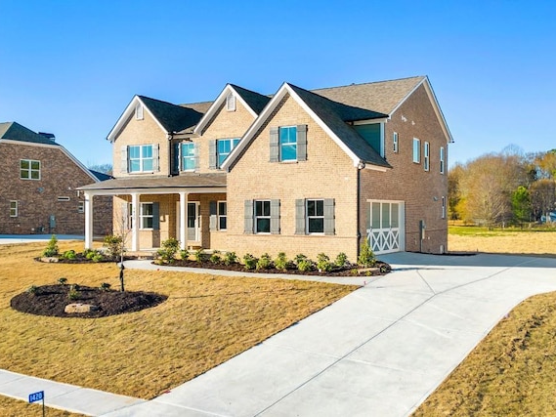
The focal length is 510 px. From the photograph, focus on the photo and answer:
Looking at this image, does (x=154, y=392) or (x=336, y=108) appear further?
(x=336, y=108)

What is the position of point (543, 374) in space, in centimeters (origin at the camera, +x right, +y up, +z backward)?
(475, -297, -904)

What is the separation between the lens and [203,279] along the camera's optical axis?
1747cm

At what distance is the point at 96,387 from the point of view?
9982 mm

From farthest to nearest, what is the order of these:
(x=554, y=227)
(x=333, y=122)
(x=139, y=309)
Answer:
(x=554, y=227), (x=333, y=122), (x=139, y=309)

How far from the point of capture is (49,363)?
1153 centimetres

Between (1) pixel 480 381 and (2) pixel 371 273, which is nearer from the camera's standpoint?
(1) pixel 480 381

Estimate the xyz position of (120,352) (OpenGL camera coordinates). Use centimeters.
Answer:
(-362, -330, -1179)

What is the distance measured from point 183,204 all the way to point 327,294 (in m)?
11.3

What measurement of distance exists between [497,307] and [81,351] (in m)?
10.3

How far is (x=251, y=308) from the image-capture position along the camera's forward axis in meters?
13.8

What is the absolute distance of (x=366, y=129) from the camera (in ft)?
76.0

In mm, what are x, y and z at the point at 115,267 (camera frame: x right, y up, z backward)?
(-6735, -2434, -21285)

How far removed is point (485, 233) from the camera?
57.6 m

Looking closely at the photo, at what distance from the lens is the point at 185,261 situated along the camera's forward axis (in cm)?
2121

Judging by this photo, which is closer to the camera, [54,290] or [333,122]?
[54,290]

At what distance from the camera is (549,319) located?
1178cm

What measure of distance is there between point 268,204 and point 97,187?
10.6 metres

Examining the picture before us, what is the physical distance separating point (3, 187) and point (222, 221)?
21165 millimetres

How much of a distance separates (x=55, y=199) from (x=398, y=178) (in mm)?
29114

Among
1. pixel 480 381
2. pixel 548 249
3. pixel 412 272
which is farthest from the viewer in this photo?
pixel 548 249

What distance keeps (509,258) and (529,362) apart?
14.5 m

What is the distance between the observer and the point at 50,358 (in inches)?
466
